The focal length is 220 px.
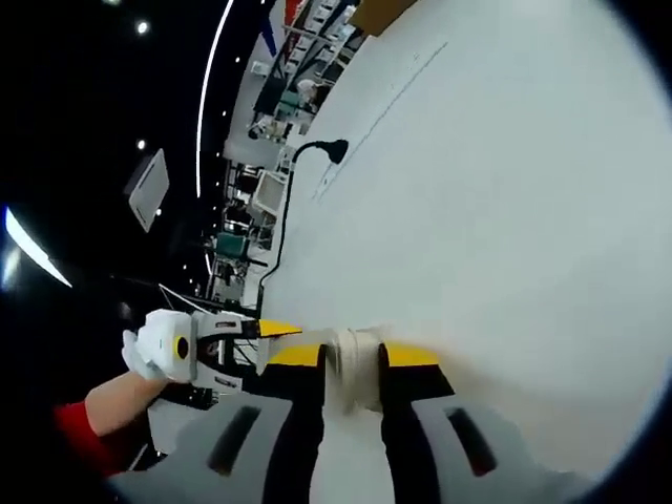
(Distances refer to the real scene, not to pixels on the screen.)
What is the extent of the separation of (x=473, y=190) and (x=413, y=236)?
0.049 m

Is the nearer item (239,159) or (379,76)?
(379,76)

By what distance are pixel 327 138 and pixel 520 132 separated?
425 mm

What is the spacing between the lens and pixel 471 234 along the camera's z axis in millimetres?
96

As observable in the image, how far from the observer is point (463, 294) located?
9.3cm

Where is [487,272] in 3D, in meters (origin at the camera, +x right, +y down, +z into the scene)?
(0.062, 0.012, 0.084)

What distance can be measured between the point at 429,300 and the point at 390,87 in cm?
25.2

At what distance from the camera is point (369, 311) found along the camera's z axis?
15.7cm

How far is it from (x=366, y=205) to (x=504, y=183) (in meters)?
0.130

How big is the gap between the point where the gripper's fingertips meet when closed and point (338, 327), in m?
0.068

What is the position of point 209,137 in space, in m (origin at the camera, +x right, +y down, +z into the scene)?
(-3.610, -2.819, 4.458)

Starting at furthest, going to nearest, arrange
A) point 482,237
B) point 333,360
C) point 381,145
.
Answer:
point 381,145 → point 333,360 → point 482,237

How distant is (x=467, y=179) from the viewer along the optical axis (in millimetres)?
105

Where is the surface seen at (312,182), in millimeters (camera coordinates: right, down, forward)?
(-72, -128, 434)

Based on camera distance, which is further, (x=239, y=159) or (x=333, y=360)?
(x=239, y=159)

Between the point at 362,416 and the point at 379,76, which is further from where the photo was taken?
the point at 379,76

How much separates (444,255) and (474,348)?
0.050 meters

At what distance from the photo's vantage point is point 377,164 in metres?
0.203

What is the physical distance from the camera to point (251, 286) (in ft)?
7.044

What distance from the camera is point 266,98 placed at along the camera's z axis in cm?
325.4

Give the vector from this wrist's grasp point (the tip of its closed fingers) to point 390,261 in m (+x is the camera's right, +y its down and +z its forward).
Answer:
(0.018, -0.044, 0.023)

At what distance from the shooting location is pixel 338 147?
11.20 inches

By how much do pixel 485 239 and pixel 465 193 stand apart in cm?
3.0

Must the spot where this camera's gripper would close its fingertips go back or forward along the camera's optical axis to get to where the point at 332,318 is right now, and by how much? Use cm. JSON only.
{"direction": "forward", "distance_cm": 7.7}

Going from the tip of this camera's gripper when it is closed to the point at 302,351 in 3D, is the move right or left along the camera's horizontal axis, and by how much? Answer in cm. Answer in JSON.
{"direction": "left", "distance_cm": 3.3}

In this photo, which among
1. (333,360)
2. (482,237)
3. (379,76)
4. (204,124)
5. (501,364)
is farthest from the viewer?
(204,124)

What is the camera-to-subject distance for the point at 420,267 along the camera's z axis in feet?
0.405
